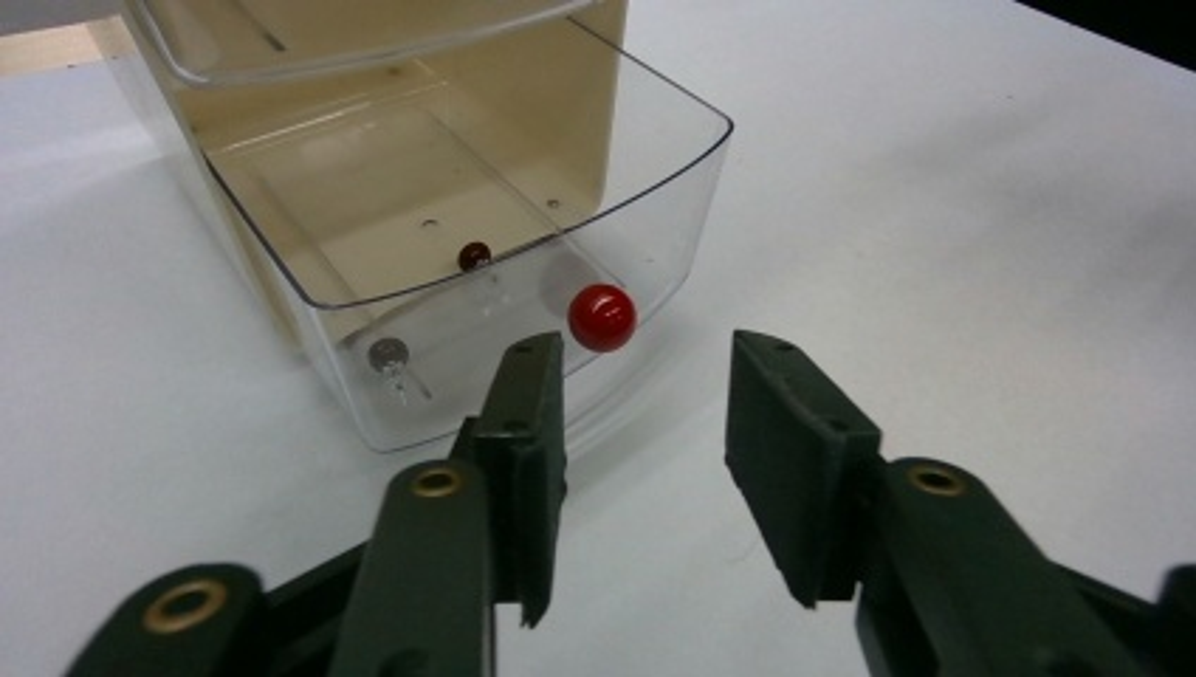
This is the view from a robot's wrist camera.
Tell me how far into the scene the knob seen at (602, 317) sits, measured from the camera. Depth: 15.1 centimeters.
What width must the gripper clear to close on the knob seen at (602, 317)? Looks like 1.7 centimeters.
